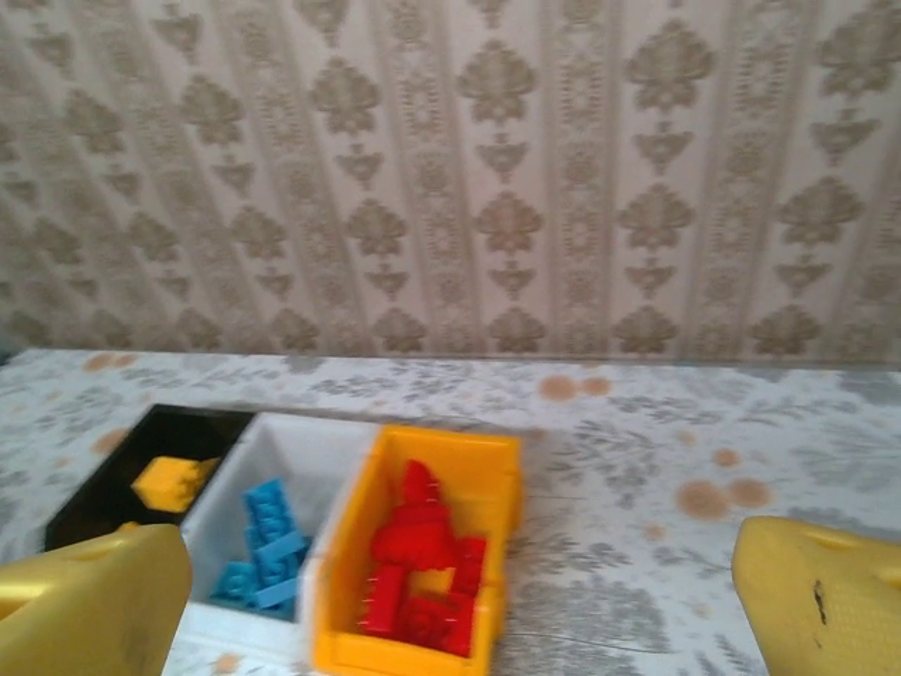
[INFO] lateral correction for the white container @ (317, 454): left
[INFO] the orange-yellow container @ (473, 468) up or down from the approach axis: down
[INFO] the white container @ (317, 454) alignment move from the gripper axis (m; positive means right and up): [-0.123, -0.236]
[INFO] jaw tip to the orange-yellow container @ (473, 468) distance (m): 0.373
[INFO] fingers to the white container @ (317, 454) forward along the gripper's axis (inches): 13.4
